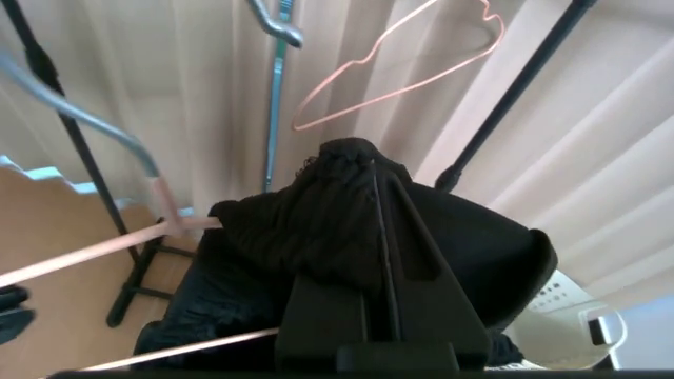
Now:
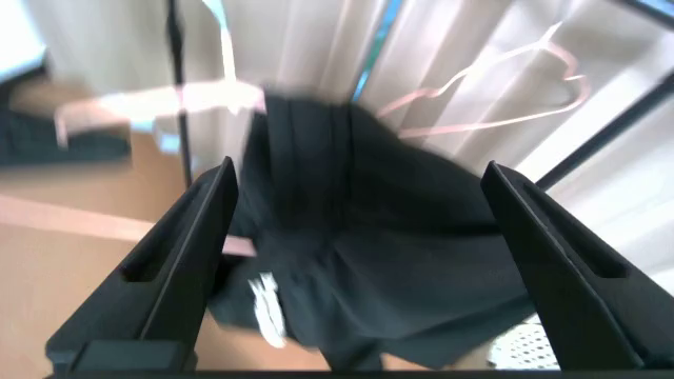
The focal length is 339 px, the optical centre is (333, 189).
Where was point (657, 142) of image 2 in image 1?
[567, 64]
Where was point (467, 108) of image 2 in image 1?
[390, 74]
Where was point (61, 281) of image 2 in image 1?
out of view
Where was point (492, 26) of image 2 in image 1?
out of view
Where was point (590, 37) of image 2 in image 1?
out of view
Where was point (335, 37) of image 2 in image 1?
[235, 29]
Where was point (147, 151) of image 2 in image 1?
[56, 205]
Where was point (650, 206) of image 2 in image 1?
[572, 124]
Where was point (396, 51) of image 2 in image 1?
[304, 29]
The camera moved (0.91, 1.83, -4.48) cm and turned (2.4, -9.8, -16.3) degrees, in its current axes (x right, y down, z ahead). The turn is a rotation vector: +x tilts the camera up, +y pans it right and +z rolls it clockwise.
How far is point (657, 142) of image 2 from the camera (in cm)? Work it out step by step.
Match in image 1: (567, 64)
Lens distortion: too large to triangulate
Depth by eye ~ 57.8 cm
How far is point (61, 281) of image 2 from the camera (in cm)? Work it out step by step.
Match in image 1: out of view, so can't triangulate
Depth by eye ~ 107.3 cm
